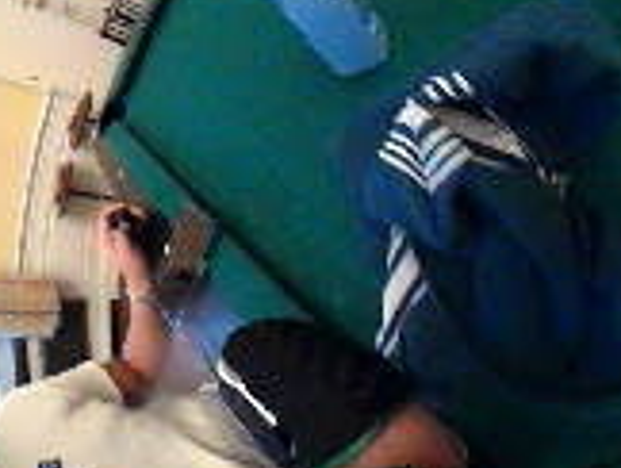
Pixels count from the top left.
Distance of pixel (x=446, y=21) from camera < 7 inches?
no
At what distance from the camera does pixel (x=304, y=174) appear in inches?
12.7 inches
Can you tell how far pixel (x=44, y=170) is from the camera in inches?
66.4 inches
